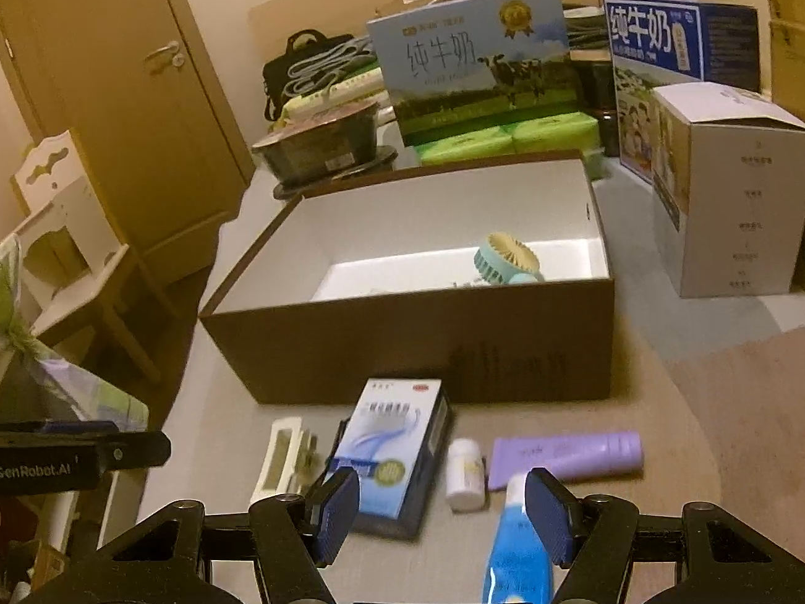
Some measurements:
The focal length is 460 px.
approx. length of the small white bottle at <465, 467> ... 53 mm
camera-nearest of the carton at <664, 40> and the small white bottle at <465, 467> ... The small white bottle
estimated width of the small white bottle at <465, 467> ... 27 mm
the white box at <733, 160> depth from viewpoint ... 305 mm
